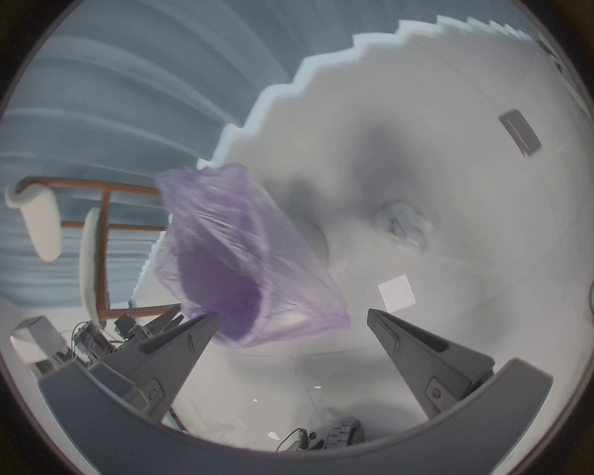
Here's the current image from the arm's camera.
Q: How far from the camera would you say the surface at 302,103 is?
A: about 39.0 centimetres
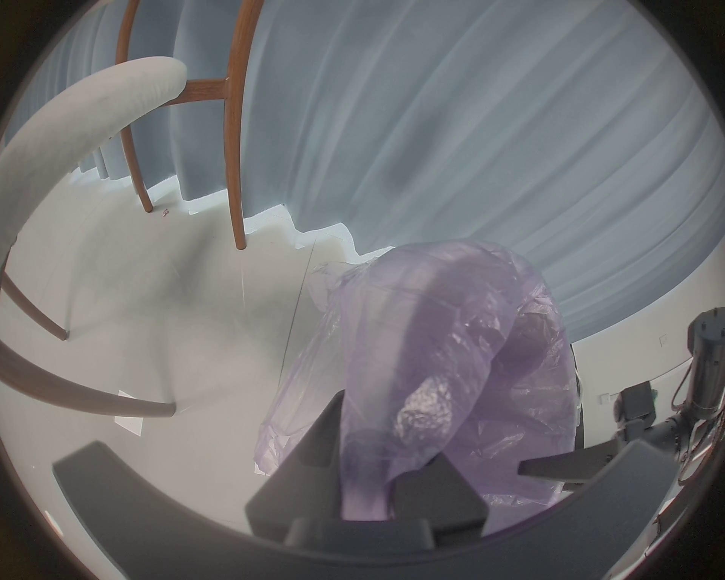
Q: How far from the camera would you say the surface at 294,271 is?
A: about 53.1 centimetres
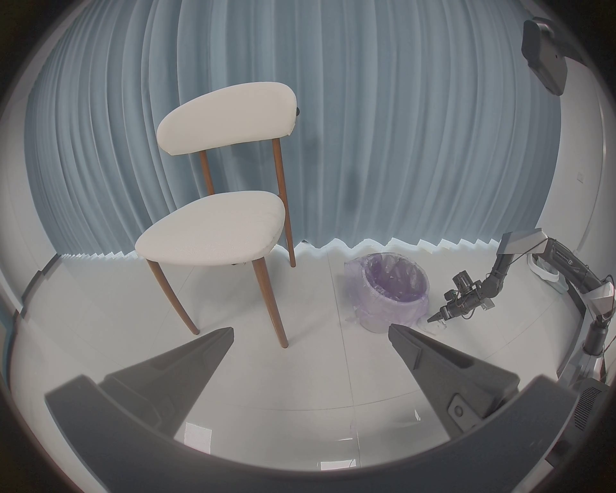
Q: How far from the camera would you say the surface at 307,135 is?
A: about 62.3 centimetres
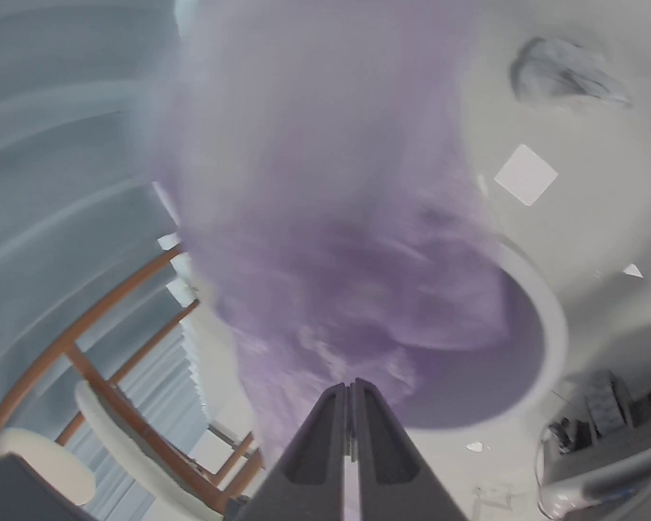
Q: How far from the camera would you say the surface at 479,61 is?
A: about 19.8 centimetres
